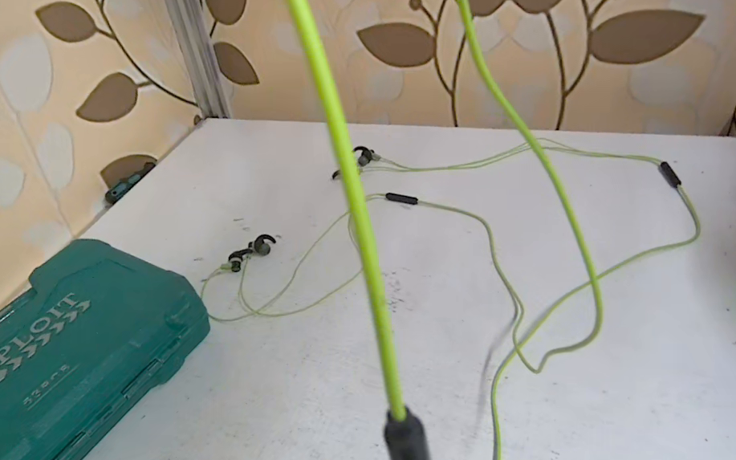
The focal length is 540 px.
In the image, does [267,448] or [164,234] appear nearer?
[267,448]

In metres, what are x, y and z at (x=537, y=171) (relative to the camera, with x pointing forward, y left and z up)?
(0.605, -0.180, 0.057)

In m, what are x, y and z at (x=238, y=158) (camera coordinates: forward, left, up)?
(0.728, 0.179, 0.089)

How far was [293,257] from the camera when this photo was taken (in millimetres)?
548

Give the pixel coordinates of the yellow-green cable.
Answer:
[332, 112]

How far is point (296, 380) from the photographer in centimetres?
42.8

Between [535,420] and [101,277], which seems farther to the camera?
[101,277]

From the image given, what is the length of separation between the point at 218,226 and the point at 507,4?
1.396 ft

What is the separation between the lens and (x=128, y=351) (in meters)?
0.406

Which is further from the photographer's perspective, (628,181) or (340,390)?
(628,181)

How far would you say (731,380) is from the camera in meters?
0.384

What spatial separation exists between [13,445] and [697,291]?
52.2cm

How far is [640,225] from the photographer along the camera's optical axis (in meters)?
0.516

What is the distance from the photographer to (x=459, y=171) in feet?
2.055

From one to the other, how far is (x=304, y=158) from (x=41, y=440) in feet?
1.441

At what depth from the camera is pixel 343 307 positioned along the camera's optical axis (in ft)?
1.591

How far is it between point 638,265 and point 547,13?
32.8cm

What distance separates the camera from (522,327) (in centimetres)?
44.2
